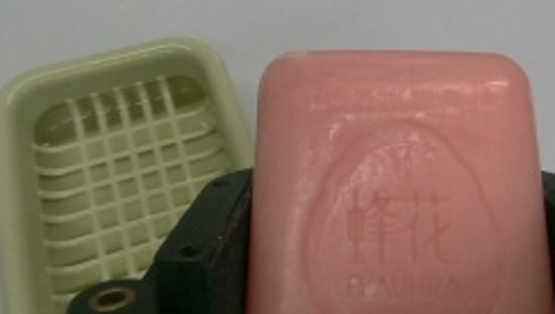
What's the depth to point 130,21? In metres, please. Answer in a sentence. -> Along the camera's viewing axis, point 130,21 is 0.246 meters out.
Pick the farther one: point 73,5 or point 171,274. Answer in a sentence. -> Between point 73,5 and point 171,274, the more distant from the lens is point 73,5.
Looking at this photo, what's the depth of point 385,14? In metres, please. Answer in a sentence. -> From where the picture was taken, point 385,14 is about 0.244 meters away.
